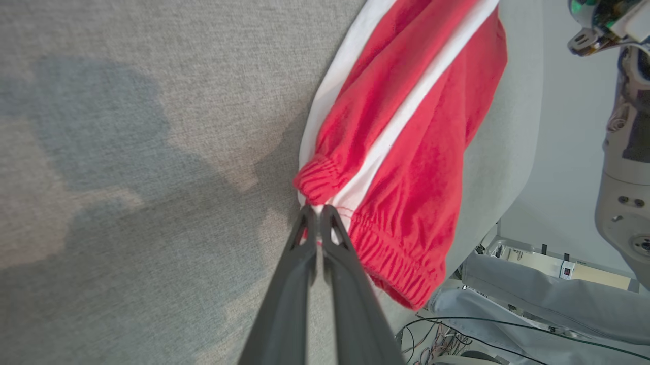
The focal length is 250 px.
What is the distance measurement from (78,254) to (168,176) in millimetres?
50

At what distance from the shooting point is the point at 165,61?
117 mm

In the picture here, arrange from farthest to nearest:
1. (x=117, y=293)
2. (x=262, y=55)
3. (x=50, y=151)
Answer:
(x=262, y=55), (x=117, y=293), (x=50, y=151)

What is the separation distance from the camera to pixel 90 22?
0.10 meters

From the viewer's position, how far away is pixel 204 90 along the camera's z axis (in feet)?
0.42

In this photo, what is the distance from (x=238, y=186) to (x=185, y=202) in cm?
2.9

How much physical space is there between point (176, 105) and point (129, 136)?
0.03 metres

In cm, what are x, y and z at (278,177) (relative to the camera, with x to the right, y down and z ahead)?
(-3.0, -1.0, 16.3)

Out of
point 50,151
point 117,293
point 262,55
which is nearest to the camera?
point 50,151

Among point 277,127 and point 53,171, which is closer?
point 53,171

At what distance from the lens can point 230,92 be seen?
0.452ft

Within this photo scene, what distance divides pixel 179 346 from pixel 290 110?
0.508 feet

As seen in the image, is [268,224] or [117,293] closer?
[117,293]

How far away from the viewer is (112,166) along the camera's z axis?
0.11 metres

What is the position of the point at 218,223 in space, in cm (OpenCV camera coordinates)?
(-6.0, 1.7, 14.2)

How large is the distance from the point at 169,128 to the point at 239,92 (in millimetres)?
43

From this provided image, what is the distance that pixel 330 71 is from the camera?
167 millimetres

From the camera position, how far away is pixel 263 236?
0.532ft

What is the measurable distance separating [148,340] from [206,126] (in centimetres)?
11.6

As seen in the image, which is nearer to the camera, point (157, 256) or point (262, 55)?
point (157, 256)

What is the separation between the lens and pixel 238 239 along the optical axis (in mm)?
151

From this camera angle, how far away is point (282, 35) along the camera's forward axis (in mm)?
155

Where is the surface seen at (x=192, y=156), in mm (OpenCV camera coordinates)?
(-68, -19, 129)
